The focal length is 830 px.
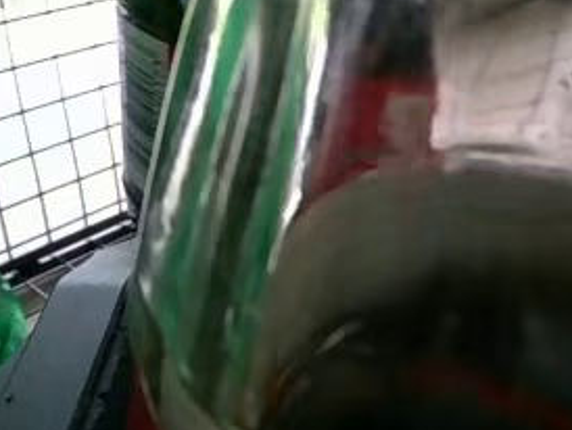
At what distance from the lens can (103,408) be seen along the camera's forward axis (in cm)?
6.7

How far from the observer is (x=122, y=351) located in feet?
0.233

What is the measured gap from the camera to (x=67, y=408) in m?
0.066

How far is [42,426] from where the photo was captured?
0.213 ft

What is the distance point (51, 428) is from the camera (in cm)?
6.5

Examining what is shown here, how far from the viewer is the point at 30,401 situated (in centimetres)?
6.7
